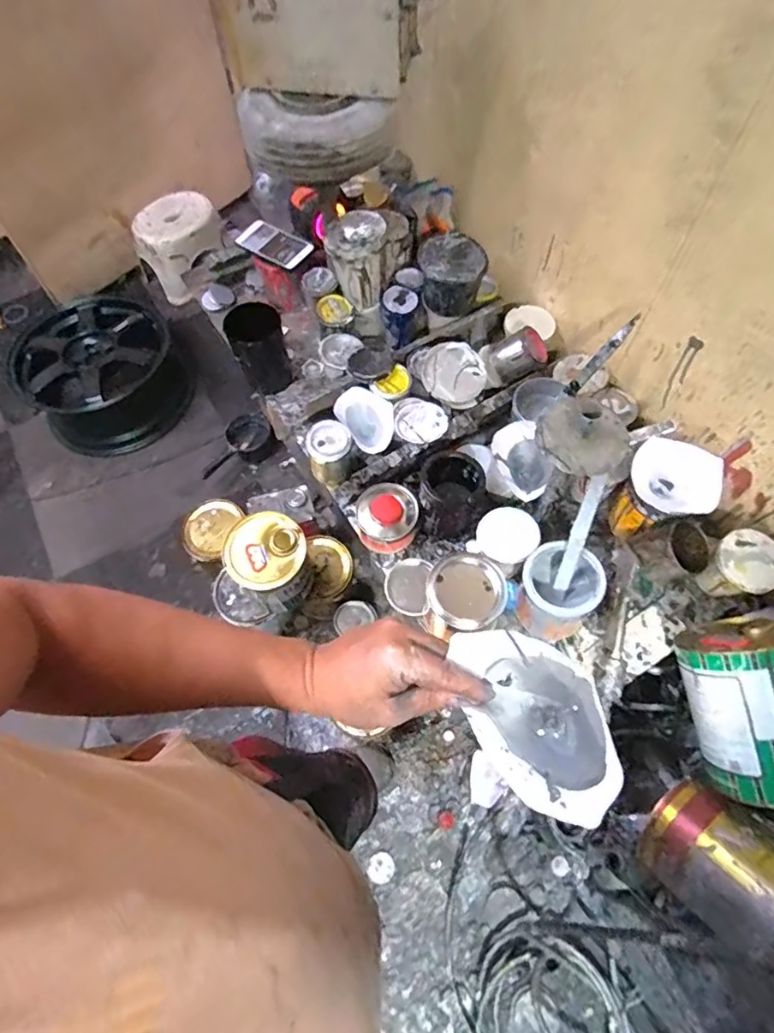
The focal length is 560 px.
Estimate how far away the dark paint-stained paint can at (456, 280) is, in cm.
101.4
